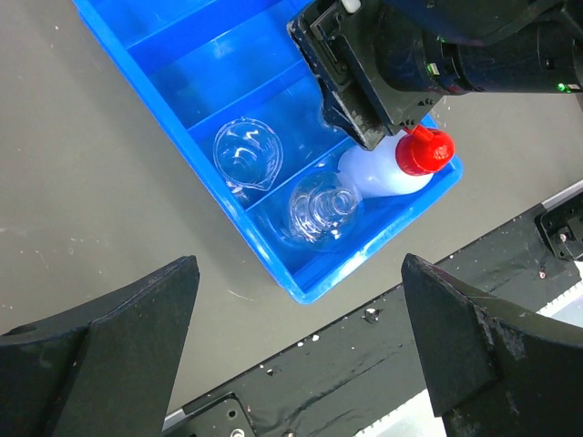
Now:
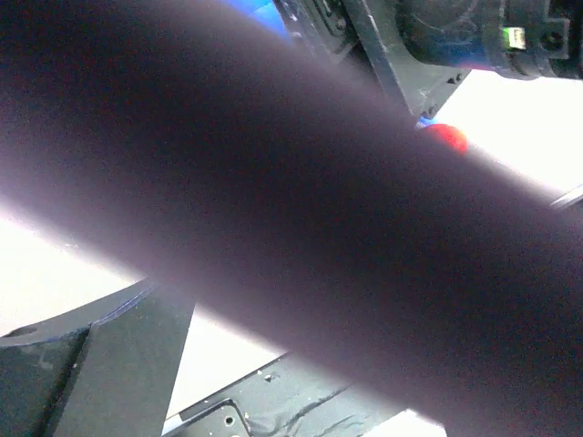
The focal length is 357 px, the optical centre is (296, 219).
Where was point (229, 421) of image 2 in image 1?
[231, 414]
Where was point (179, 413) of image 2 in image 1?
[182, 407]
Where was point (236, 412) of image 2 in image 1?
[239, 406]
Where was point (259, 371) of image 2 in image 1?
[261, 365]
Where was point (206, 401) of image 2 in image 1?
[209, 394]
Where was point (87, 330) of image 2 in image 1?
on the gripper
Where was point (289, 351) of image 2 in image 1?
[290, 345]
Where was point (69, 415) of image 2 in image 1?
on the gripper
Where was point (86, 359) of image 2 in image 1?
on the gripper
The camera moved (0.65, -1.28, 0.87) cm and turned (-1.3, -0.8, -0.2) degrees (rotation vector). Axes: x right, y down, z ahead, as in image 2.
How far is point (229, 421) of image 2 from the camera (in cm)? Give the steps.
Match in image 1: (231, 414)
Lens distortion: small
With the camera's turn undone = (231, 414) rotated by (1.3, 0.8, 0.2) degrees = (236, 403)
Parallax in y = 403 - 421 = -18 px
Pixels from centre = 403 - 219 = 184 px
Depth = (focal length · move down - pixels from centre · move ahead) / parallax = (357 · (-1.28) - 184 · 0.87) / (-18) = (-456.96 - 160.08) / (-18) = -617.04 / (-18) = 34.3 cm
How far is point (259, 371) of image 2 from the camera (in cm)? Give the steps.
Match in image 1: (261, 365)
Lens distortion: small
With the camera's turn undone = (261, 365) rotated by (1.3, 0.8, 0.2) degrees = (266, 355)
Parallax in y = 355 - 371 = -16 px
Pixels from centre = 355 - 219 = 136 px
Depth = (focal length · move down - pixels from centre · move ahead) / parallax = (357 · (-1.28) - 136 · 0.87) / (-16) = (-456.96 - 118.32) / (-16) = -575.28 / (-16) = 36.0 cm
